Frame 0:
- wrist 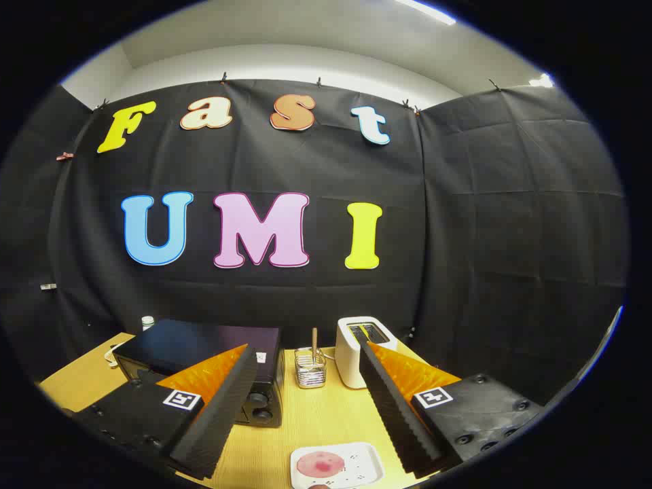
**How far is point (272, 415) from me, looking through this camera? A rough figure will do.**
Around 259 millimetres.

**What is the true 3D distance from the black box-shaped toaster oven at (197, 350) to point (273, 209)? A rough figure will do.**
Close to 630 millimetres.

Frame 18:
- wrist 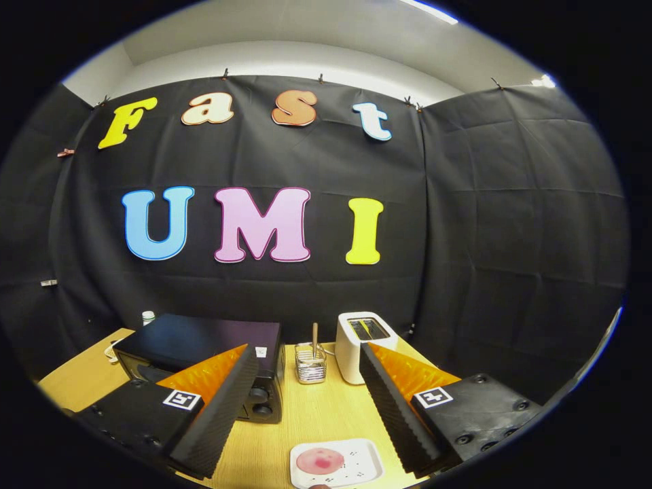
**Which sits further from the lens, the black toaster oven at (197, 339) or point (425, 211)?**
Point (425, 211) is further away.

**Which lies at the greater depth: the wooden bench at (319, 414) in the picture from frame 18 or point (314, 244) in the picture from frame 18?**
Point (314, 244) in the picture from frame 18.

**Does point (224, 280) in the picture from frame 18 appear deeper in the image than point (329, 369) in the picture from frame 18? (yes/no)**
yes

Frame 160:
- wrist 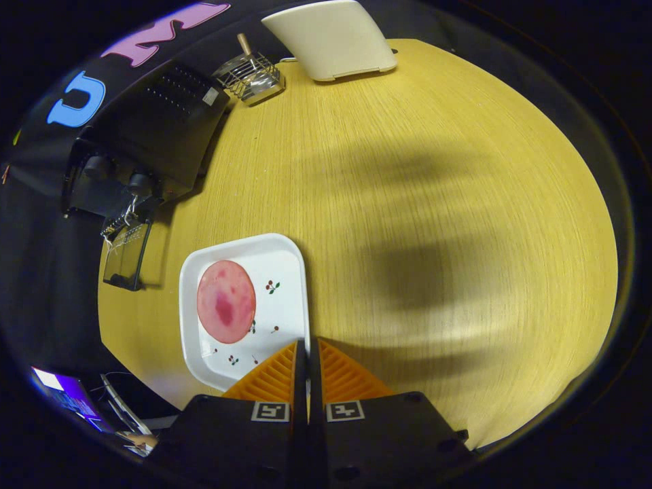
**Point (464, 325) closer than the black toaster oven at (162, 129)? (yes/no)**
yes

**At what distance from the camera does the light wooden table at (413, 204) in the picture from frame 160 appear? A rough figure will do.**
The light wooden table at (413, 204) in the picture from frame 160 sits about 161 millimetres away.

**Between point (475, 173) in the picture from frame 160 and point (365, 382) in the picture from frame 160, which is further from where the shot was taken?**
Point (475, 173) in the picture from frame 160 is deeper.

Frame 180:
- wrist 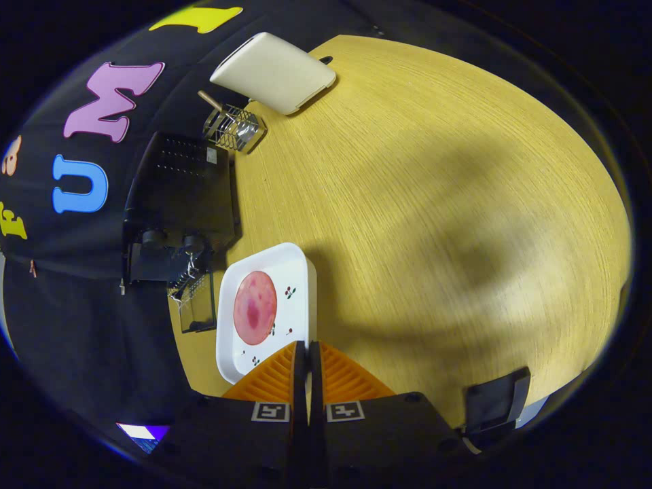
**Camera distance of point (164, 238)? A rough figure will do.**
255 millimetres from the camera.

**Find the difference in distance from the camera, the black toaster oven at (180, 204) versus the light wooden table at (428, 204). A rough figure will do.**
The black toaster oven at (180, 204) is 89 millimetres farther back.

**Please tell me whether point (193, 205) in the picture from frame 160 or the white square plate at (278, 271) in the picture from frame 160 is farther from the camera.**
I'd go with point (193, 205) in the picture from frame 160.

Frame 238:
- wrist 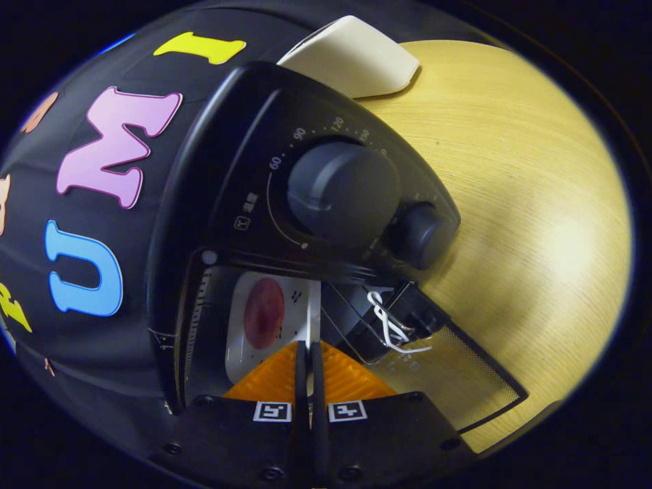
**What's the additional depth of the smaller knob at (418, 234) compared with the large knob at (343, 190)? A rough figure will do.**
The smaller knob at (418, 234) sits 35 millimetres further back.

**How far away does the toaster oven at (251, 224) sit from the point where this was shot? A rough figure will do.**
That's 71 millimetres.

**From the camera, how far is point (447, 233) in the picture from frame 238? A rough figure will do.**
I'd say 114 millimetres.

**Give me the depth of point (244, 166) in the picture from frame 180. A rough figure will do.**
401 millimetres from the camera.

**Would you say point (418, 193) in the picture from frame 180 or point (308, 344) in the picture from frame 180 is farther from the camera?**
It's point (418, 193) in the picture from frame 180.

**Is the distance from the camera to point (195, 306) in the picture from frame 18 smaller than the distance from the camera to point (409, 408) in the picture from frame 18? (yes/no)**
no

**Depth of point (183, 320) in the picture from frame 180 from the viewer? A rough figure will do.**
It's 532 millimetres away.

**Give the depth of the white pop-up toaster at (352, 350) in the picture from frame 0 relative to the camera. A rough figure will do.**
Maybe 450 millimetres.

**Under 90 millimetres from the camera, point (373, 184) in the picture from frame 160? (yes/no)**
no

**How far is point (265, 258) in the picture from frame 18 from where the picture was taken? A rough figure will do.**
It's 809 millimetres away.

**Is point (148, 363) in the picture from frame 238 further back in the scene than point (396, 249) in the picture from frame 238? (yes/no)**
yes

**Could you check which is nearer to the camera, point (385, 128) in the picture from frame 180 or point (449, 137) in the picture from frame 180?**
Point (449, 137) in the picture from frame 180 is the nearer one.

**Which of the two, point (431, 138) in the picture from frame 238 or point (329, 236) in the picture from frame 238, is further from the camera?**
Point (431, 138) in the picture from frame 238, by depth.

